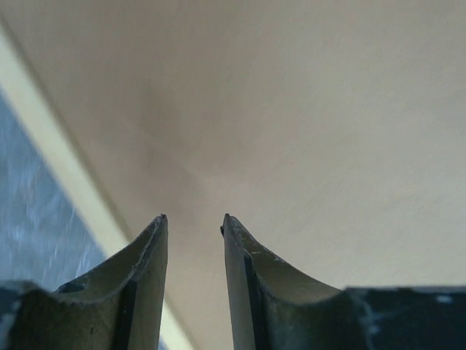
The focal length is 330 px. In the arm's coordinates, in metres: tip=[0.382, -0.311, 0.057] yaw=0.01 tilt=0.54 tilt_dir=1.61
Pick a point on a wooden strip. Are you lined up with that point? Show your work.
Wooden strip: at (2, 62)
Where the gripper would land: (197, 192)
Error right in the image ≈ -0.094 m
Error up in the image ≈ 0.069 m
Image right, in the arm's axes = (cos(yaw), sin(yaw)) = (cos(0.01), sin(0.01)) = (1.000, 0.010)
Image up, in the arm's axes = (-sin(yaw), cos(yaw)) = (-0.010, 1.000)
Move = error right · image right + error up · image up = -0.094 · (1.000, 0.010) + 0.069 · (-0.010, 1.000) = (-0.095, 0.068) m
Goal = tip + move = (0.382, -0.311) + (-0.095, 0.068) = (0.287, -0.243) m
Distance to move = √((-0.095)² + 0.068²) = 0.117 m
Lined up (within 0.02 m)? 0.117 ≥ 0.02, so no
